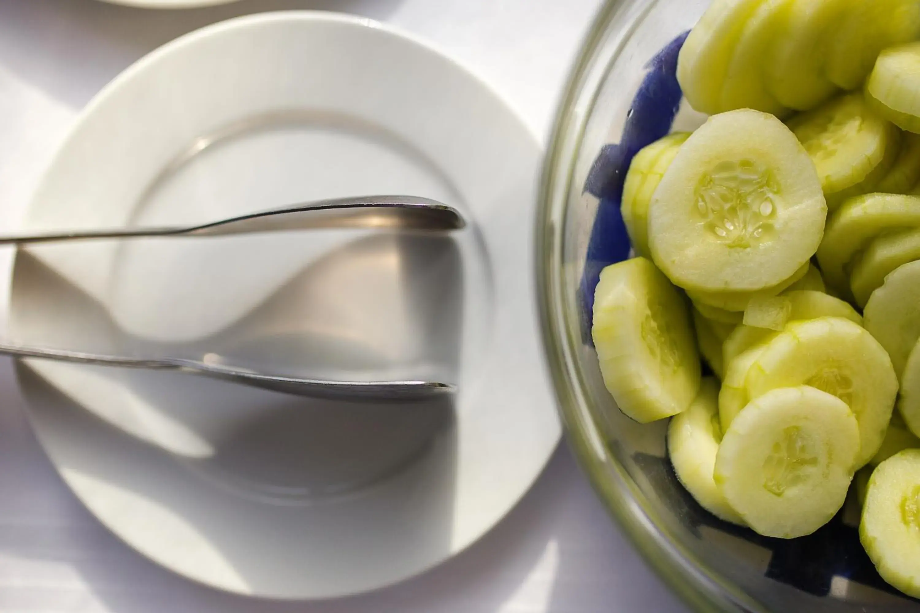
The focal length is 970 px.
Question: Grasp planning: width of the plate rim at [246, 23]?
1. 84 millimetres
2. 686 millimetres
3. 341 millimetres
4. 169 millimetres
Answer: 4.

Question: Wider than 80 millimetres? I mean the sliced cucumber at [737, 207].
1. No
2. Yes
Answer: 1.

Question: Distance between the white plate at [291, 310] and the plate rim at [246, 23] please
1. 84 millimetres
2. 191 millimetres
3. 127 millimetres
Answer: 1.

Question: I'm curious how wide the white plate at [291, 310] is.
1. 90 millimetres
2. 608 millimetres
3. 170 millimetres
4. 321 millimetres
Answer: 3.

Question: What's the depth to the plate rim at [246, 23]?
1. 1542 millimetres
2. 870 millimetres
3. 277 millimetres
4. 491 millimetres
Answer: 3.

